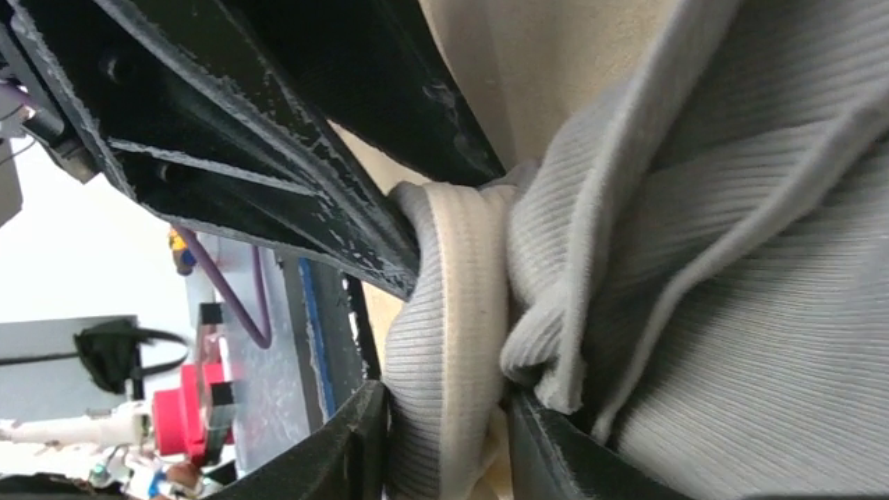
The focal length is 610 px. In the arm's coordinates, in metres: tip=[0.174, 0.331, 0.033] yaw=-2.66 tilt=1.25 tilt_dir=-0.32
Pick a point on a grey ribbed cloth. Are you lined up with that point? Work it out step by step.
Grey ribbed cloth: at (771, 223)
Spot straight below the gripper: (524, 383)
Gap right in the picture: about 0.071 m
Gap up in the picture: about 0.039 m
Picture right, in the arm's axes = (cos(yaw), sin(yaw)) = (cos(-2.66), sin(-2.66)) = (-0.886, -0.463)
Picture up, in the arm's axes = (-sin(yaw), cos(yaw)) = (0.463, -0.886)
Move = gap right * picture right + gap up * picture up = 0.071 * (-0.886, -0.463) + 0.039 * (0.463, -0.886) = (-0.045, -0.067) m
Target = tip + move = (0.174, 0.331) + (-0.045, -0.067) = (0.129, 0.264) m
Distance to move = sqrt((-0.045)^2 + (-0.067)^2) = 0.081 m
Lined up (within 0.02 m)? 0.081 >= 0.02, so no
